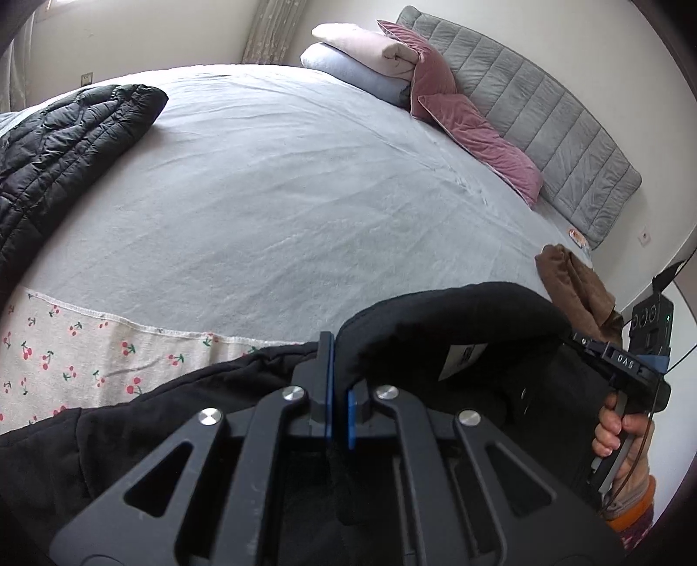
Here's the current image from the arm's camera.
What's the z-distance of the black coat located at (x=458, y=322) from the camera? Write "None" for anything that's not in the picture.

It's roughly 129 mm from the lens.

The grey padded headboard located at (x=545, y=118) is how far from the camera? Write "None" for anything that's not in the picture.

Estimated at 923 mm.

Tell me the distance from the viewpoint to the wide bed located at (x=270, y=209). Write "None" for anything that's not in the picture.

Somewhere near 291 mm.

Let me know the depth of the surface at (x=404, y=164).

532 mm from the camera.

